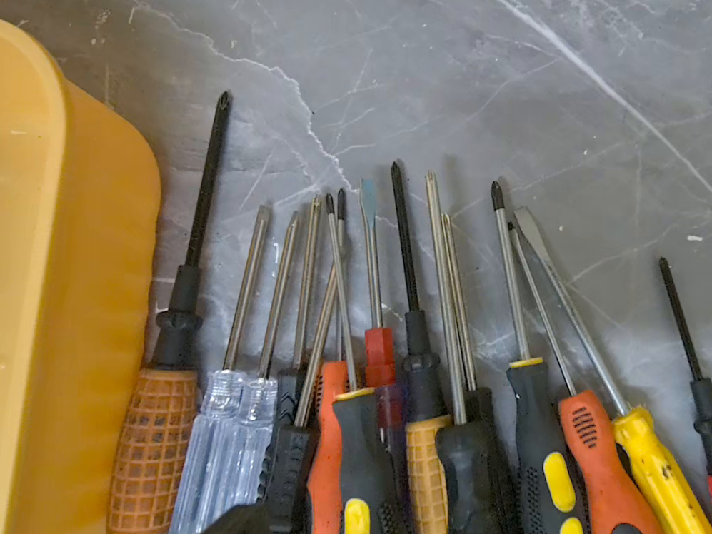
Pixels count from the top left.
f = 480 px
**From where the camera stands, is the spot at pixel (695, 362) or the spot at pixel (222, 266) closer?
A. the spot at pixel (695, 362) B. the spot at pixel (222, 266)**
A

**From where the camera stands, is the spot at pixel (245, 298) or the spot at pixel (43, 399) closer?
A. the spot at pixel (245, 298) B. the spot at pixel (43, 399)**
B

**From where the camera stands, is the spot at pixel (537, 417) or the spot at pixel (33, 128) closer?
A. the spot at pixel (537, 417) B. the spot at pixel (33, 128)**
A

